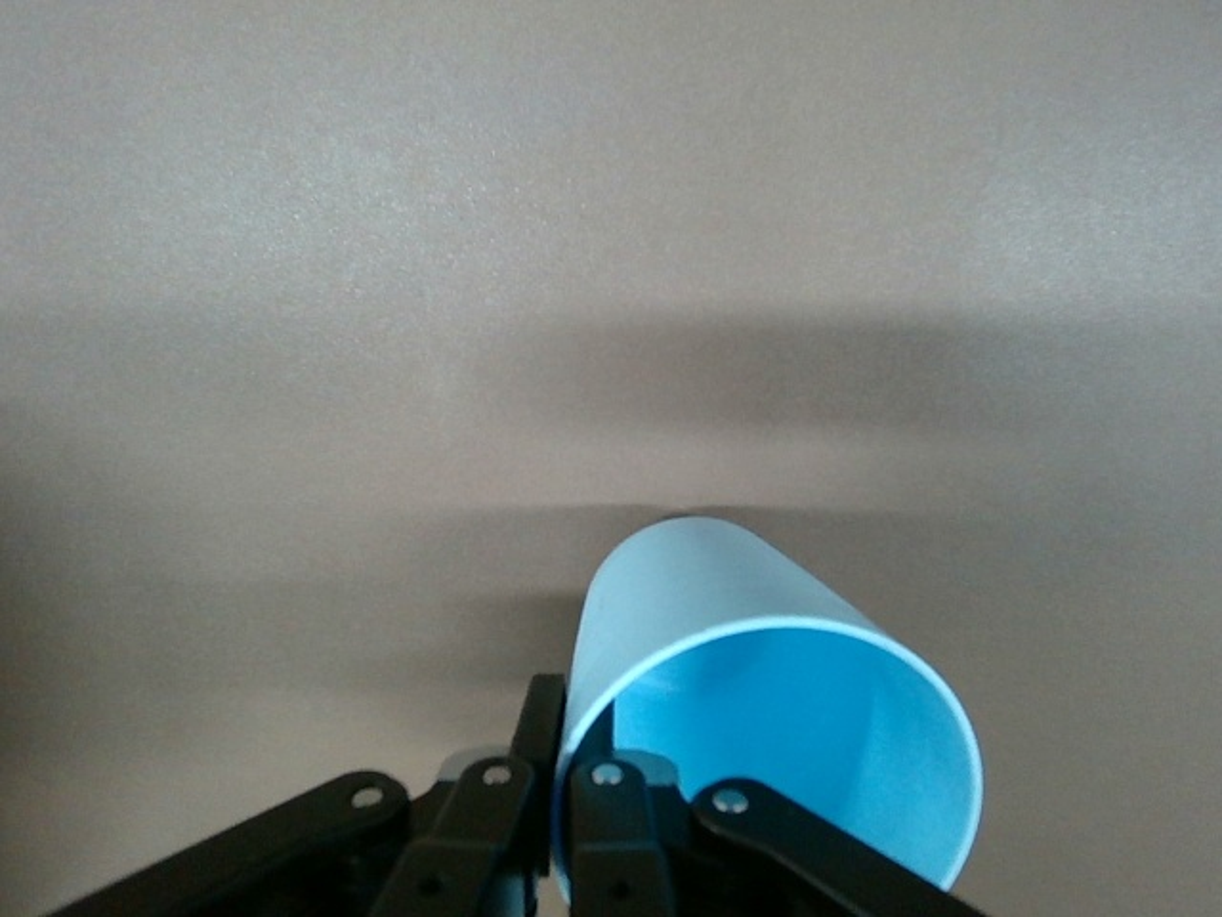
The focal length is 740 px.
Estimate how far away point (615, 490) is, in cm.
21.4
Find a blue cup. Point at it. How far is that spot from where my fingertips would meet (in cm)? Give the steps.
Where the fingertips would meet: pixel (570, 746), depth ≈ 16.4 cm
Blue cup: pixel (764, 698), depth ≈ 20.2 cm
Forward = object depth − fingertip depth = 20.2 − 16.4 = 3.8 cm
Right of the fingertips ≈ 5.1 cm
Down from the fingertips ≈ 0.1 cm
Straight-line distance = √(forward² + right² + down²) = √(3.8² + 5.1² + 0.1²) = 6.4 cm
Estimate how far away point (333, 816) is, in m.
0.105
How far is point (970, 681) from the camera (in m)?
0.227
